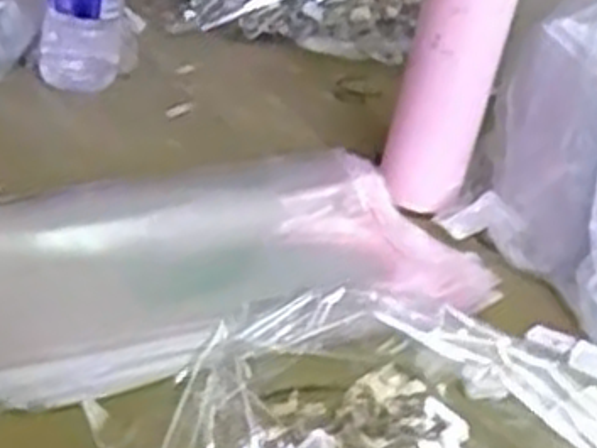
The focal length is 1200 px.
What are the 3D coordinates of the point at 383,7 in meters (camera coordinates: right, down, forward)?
(0.081, -0.208, 1.148)

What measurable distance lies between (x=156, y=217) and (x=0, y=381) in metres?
0.200

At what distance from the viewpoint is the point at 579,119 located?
0.792 m

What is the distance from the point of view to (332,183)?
868mm

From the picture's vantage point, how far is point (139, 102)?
0.972 metres

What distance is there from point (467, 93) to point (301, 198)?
14.1cm

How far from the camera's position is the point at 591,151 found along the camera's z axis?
0.780 m

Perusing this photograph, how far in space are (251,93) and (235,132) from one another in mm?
92

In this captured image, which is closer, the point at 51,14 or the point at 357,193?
the point at 357,193

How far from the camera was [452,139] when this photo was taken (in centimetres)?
88.0

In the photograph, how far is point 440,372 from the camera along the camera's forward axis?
69.5 centimetres

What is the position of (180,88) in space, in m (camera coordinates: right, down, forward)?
(-0.098, -0.112, 0.988)

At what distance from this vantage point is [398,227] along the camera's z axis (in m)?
0.863

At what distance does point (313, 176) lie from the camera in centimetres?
86.8

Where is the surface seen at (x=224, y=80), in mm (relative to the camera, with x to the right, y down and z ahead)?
(-65, -126, 1042)

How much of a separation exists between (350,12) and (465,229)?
1.145 feet

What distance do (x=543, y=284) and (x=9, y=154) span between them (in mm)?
400

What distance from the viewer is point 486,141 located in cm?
92.6

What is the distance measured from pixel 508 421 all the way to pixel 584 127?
0.209 meters
